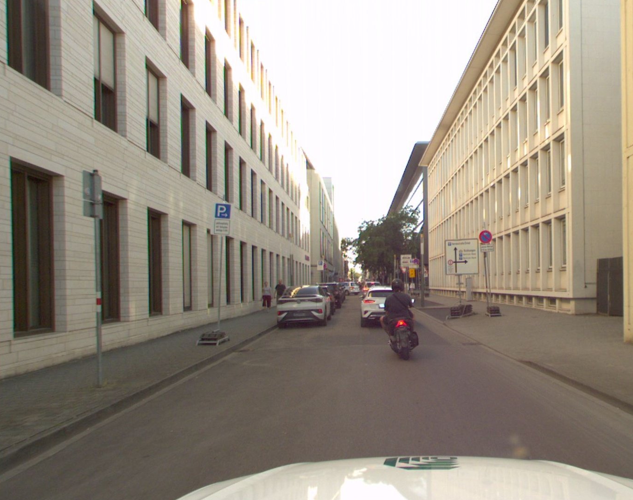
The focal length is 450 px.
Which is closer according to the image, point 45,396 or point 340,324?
point 45,396

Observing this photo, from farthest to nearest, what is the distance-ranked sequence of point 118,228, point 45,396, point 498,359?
point 118,228 → point 498,359 → point 45,396

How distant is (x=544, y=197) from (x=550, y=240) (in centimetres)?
193

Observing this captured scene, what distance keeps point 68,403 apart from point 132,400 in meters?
0.73

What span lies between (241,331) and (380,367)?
8041 mm

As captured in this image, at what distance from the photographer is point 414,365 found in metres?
8.33

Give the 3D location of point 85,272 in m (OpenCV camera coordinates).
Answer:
(-4.65, 0.52, 10.73)

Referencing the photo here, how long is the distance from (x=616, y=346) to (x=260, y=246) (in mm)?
21526

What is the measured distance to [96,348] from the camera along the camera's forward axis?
432 inches

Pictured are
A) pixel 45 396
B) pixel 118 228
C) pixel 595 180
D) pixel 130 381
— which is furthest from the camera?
pixel 595 180

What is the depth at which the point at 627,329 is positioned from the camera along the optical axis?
28.7 ft

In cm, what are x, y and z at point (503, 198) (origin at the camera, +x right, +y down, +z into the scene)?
(1045, -288, 2373)

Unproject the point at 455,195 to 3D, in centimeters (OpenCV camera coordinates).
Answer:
(1185, -455, 3680)

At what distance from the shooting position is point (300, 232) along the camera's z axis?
151 ft

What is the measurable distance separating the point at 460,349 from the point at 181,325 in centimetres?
930

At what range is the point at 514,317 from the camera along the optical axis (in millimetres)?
16366

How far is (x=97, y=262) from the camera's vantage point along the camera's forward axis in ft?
37.4

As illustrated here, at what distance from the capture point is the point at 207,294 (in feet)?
59.6

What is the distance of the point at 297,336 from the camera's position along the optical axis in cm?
1452

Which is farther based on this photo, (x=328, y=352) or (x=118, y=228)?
(x=118, y=228)

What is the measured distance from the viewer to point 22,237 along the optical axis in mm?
9452

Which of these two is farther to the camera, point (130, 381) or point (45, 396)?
point (130, 381)

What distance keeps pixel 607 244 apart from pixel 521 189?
22.0 feet
